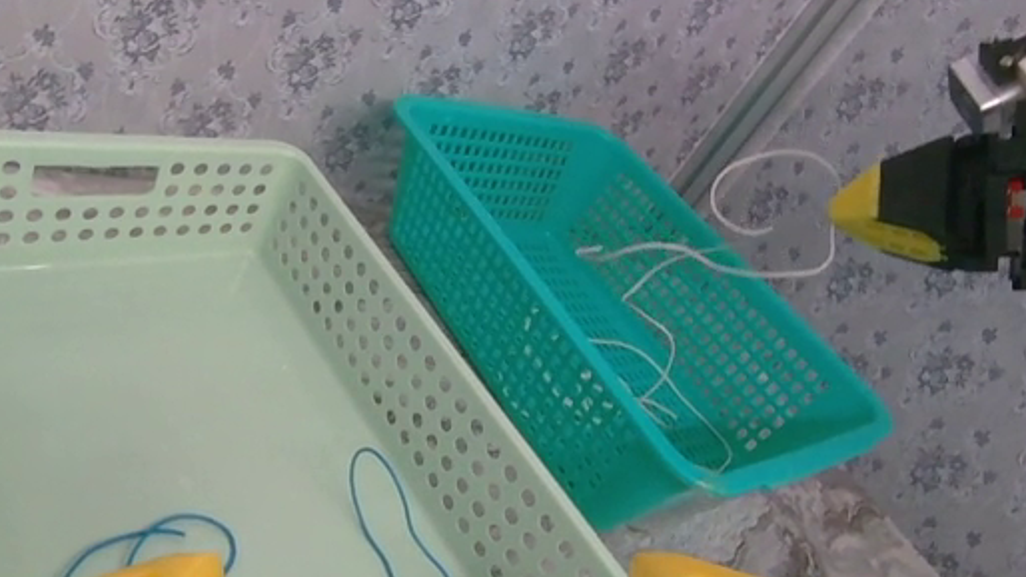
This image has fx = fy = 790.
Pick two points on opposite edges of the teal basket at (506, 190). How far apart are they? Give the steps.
Actual size ≈ 32.9 cm
Opposite edges: (396, 110), (759, 486)
Size in pixels = √((759 - 396)² + (486 - 110)²) = 523 px
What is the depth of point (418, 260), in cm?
57.7
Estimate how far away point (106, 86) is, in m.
0.51
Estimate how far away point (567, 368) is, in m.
0.45
